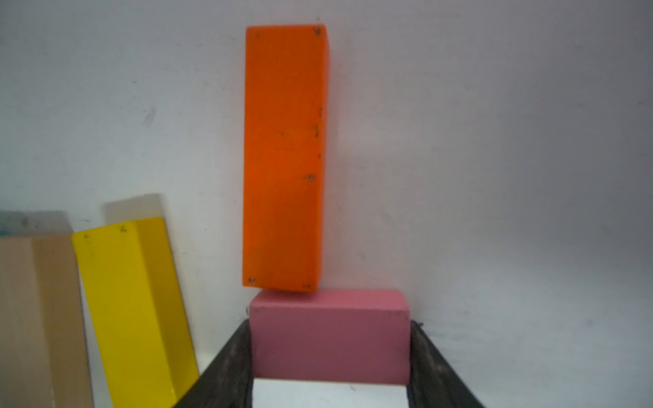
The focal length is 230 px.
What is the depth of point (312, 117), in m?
0.08
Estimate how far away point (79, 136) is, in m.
0.09
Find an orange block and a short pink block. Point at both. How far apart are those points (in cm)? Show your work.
Orange block: at (286, 51), depth ≈ 7.6 cm
Short pink block: at (330, 335), depth ≈ 8.1 cm
Gap across the image ≈ 9.1 cm
Depth gap = 8.1 - 7.6 = 0.5 cm
Straight-line distance = sqrt(gap across the image^2 + depth gap^2) = sqrt(9.1^2 + 0.5^2) = 9.1 cm
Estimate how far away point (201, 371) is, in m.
0.10
